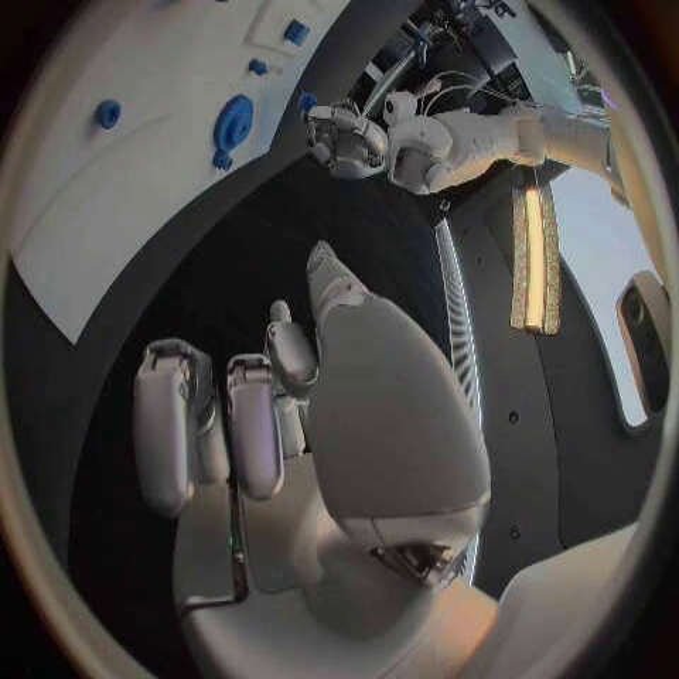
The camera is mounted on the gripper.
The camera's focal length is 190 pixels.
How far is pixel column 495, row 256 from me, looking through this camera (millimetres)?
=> About 1439 millimetres
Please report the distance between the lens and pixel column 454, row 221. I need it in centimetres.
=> About 213.2 centimetres
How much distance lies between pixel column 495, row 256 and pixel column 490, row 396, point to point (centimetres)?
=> About 115.9 centimetres
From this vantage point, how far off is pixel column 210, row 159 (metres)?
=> About 0.166 metres
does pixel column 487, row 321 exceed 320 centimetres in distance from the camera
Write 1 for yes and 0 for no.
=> 0
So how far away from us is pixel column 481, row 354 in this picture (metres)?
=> About 1.279 metres
